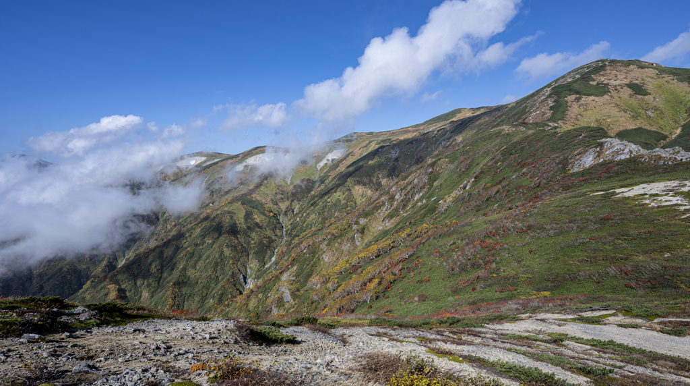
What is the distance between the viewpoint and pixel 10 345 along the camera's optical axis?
11.4 m

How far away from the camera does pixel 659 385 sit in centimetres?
1255

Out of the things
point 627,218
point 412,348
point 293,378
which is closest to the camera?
point 293,378

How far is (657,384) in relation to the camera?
1267 cm

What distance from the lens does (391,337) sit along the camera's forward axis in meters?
26.7

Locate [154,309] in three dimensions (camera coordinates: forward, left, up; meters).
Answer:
(27.69, 22.02, -13.44)

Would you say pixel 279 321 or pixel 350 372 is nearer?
pixel 350 372

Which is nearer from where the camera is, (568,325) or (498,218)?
(568,325)

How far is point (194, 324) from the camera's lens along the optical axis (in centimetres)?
2078

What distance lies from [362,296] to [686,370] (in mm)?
65592

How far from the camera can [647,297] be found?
28.9 meters

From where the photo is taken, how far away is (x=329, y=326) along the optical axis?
34.9 metres

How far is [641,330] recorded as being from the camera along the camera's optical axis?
23.1m

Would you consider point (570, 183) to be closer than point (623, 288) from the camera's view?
No

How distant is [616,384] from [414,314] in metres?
43.0

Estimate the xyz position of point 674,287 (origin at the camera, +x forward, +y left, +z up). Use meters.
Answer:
(28.73, -39.59, -11.36)

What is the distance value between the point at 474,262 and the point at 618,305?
27669 millimetres

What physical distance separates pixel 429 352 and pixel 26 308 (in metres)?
28.9

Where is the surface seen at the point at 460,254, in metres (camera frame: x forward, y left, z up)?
(61.03, -29.46, -15.72)

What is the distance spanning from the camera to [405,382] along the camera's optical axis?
1053cm

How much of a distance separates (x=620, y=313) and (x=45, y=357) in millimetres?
47697

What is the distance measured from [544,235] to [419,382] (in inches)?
2182

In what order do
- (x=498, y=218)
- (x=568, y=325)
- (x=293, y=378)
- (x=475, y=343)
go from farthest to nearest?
1. (x=498, y=218)
2. (x=568, y=325)
3. (x=475, y=343)
4. (x=293, y=378)
